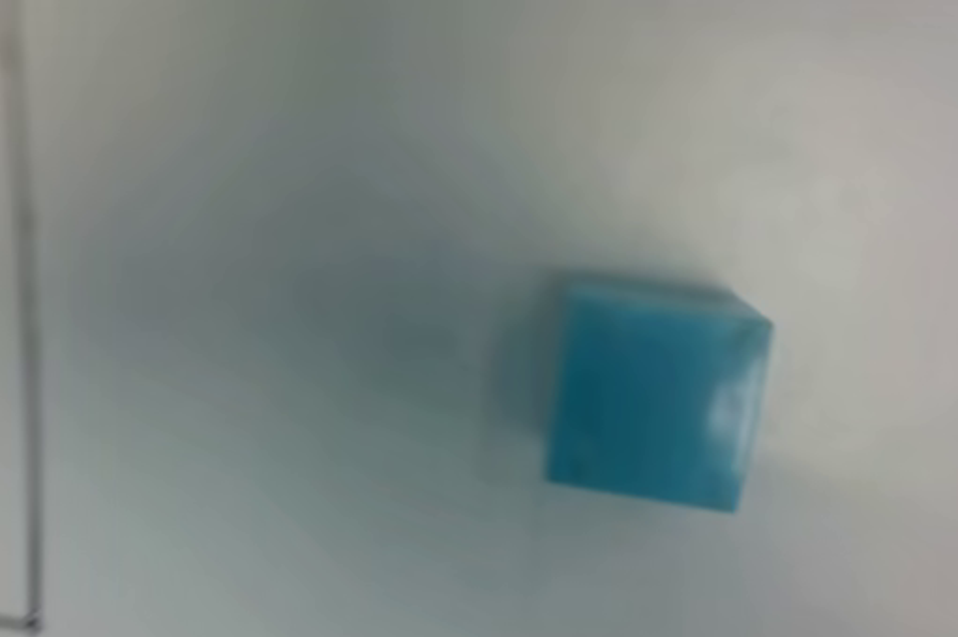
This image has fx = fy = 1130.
Width of the blue cube at (664, 360) greater than 6 centimeters? No
Estimate depth: the blue cube at (664, 360). Give it in cm. ~25.8 centimeters
